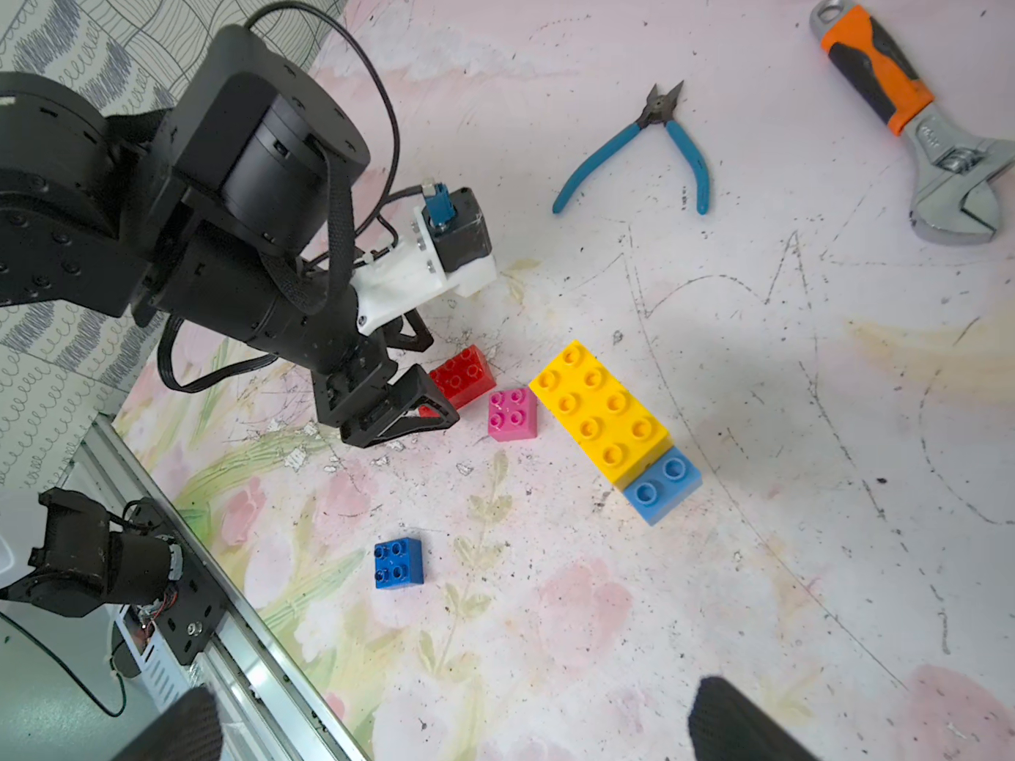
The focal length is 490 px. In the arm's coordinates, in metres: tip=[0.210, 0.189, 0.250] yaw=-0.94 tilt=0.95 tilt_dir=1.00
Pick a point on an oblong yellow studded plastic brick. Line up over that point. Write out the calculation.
Oblong yellow studded plastic brick: pixel (619, 434)
Where the gripper would land: (633, 673)
Offset right in the image ≈ 0.023 m, after correcting for the viewing angle (in raw pixels, the point is left of the landing spot)
Offset up in the image ≈ 0.095 m
Image right, in the arm's axes = (cos(yaw), sin(yaw)) = (cos(-0.94), sin(-0.94)) = (0.590, -0.808)
Image up, in the arm's axes = (-sin(yaw), cos(yaw)) = (0.808, 0.590)
Move = offset right × image right + offset up × image up = 0.023 × (0.590, -0.808) + 0.095 × (0.808, 0.590) = (0.090, 0.037) m
New position = tip + move = (0.210, 0.189) + (0.090, 0.037) = (0.300, 0.226) m
Distance to move = √(0.090² + 0.037²) = 0.097 m
Lined up before the move (within 0.02 m)? 0.097 ≥ 0.02, so no
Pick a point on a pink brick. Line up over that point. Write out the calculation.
Pink brick: pixel (511, 404)
Where the gripper would land: (633, 673)
Offset right in the image ≈ -0.061 m
Offset up in the image ≈ 0.167 m
Image right, in the arm's axes = (cos(yaw), sin(yaw)) = (cos(-0.94), sin(-0.94)) = (0.590, -0.808)
Image up, in the arm's axes = (-sin(yaw), cos(yaw)) = (0.808, 0.590)
Move = offset right × image right + offset up × image up = -0.061 × (0.590, -0.808) + 0.167 × (0.808, 0.590) = (0.099, 0.148) m
New position = tip + move = (0.210, 0.189) + (0.099, 0.148) = (0.309, 0.337) m
Distance to move = √(0.099² + 0.148²) = 0.178 m
Lined up before the move (within 0.02 m)? 0.178 ≥ 0.02, so no
